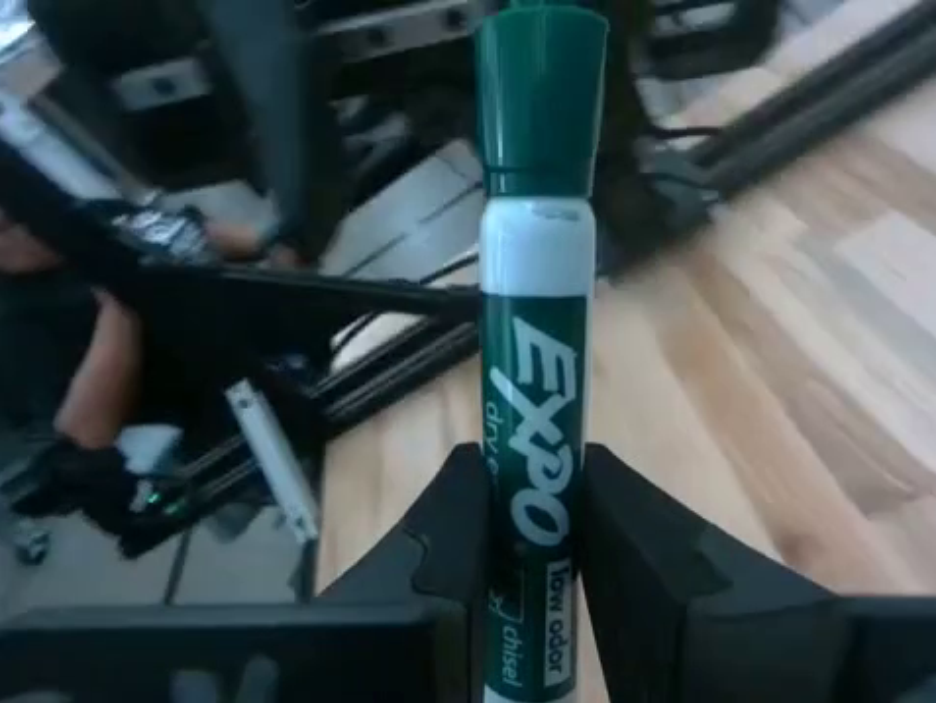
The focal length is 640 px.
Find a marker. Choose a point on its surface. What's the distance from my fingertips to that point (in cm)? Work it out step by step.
Where the fingertips would meet: pixel (530, 466), depth ≈ 10.9 cm
Marker: pixel (538, 42), depth ≈ 7.8 cm
Forward = object depth − fingertip depth = 7.8 − 10.9 = -3.1 cm
Right of the fingertips ≈ -0.2 cm
Down from the fingertips ≈ -5.7 cm
Straight-line distance = √(forward² + right² + down²) = √((-3.1)² + (-0.2)² + (-5.7)²) = 6.5 cm
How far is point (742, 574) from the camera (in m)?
0.063
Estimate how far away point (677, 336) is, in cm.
45.5
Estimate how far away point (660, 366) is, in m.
0.447
